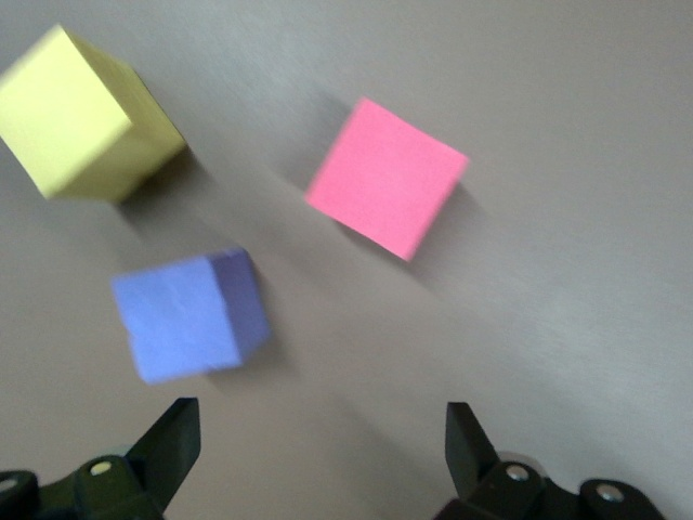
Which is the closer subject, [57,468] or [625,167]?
[625,167]

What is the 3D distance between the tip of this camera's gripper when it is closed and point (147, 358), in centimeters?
12.0

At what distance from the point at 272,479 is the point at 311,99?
26.1cm

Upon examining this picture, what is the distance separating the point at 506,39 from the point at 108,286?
30.3 centimetres

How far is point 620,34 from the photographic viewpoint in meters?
0.24

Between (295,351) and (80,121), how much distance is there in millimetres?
181

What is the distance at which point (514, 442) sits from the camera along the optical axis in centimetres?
28.0

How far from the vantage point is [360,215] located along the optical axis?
0.21 m

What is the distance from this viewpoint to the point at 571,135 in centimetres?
25.3

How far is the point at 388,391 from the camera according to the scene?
28.2cm

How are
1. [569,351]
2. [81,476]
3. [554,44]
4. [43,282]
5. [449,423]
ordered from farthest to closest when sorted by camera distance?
[43,282] > [569,351] > [554,44] > [449,423] > [81,476]

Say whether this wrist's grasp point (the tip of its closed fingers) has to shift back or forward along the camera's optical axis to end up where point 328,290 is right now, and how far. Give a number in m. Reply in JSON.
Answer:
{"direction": "forward", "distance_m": 0.112}

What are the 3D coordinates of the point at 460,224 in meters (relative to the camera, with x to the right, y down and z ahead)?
(0.070, -0.025, 0.265)

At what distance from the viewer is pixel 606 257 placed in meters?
0.26

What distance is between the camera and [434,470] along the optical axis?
11.29 inches

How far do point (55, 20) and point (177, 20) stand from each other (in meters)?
0.08

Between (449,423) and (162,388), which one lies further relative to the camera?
(162,388)

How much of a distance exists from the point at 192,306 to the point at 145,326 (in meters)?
0.03

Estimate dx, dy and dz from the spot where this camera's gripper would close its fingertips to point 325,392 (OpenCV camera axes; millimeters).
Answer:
(-6, 25, 121)

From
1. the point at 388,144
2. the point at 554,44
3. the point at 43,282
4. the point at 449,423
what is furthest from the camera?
the point at 43,282

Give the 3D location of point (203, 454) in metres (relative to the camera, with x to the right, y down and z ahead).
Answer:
(-0.105, 0.136, 0.298)

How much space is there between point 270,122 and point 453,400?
0.712 ft

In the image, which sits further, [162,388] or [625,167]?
[162,388]

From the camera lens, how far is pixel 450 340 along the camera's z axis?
274mm

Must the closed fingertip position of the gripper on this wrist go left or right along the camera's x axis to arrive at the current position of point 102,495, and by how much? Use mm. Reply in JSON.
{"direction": "left", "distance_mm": 45}

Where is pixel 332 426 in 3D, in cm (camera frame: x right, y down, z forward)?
(-1.2, 11.1, 28.8)

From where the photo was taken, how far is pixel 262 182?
27.1cm
